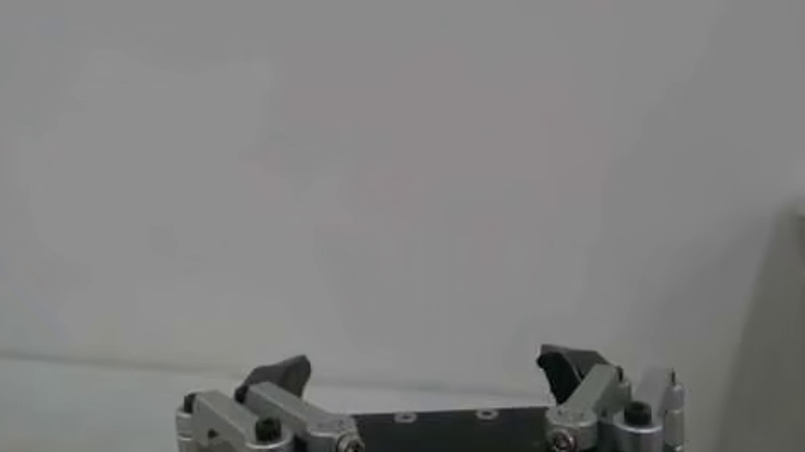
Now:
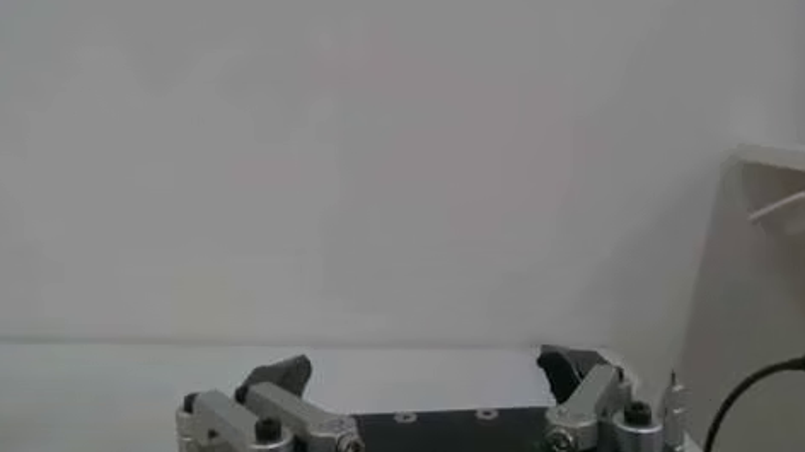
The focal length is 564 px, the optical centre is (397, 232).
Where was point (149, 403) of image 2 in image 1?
[154, 440]
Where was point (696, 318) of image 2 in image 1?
[741, 380]
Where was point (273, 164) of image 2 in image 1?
[300, 193]
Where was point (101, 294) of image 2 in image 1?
[115, 316]
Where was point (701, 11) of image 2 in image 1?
[762, 55]
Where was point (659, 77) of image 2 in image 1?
[712, 122]
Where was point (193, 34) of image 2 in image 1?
[227, 56]
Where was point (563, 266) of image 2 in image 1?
[600, 317]
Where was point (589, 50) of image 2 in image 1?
[639, 90]
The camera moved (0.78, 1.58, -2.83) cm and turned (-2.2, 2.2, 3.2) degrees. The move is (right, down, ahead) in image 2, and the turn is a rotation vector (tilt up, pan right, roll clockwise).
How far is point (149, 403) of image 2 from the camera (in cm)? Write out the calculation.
Match in image 1: (154, 440)
Lens distortion: small
With the camera's turn undone = (154, 440) rotated by (2.2, -2.2, -3.2) degrees = (143, 433)
Parallax in y = 433 - 403 = 30 px
Pixels from centre = 433 - 232 = 201 px
Depth = (focal length * move down - pixels from centre * move ahead) / parallax = (564 * 1.58 - 201 * (-2.83)) / 30 = (891.12 - (-568.83)) / 30 = 1459.95 / 30 = 48.7 cm
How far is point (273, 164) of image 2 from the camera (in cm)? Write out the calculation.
Match in image 1: (300, 193)
Lens distortion: small
With the camera's turn undone = (300, 193) rotated by (2.2, -2.2, -3.2) degrees = (275, 177)
Parallax in y = 177 - 164 = 13 px
Pixels from centre = 177 - 232 = -55 px
Depth = (focal length * move down - pixels from centre * move ahead) / parallax = (564 * 1.58 - (-55) * (-2.83)) / 13 = (891.12 - 155.65) / 13 = 735.47 / 13 = 56.6 cm
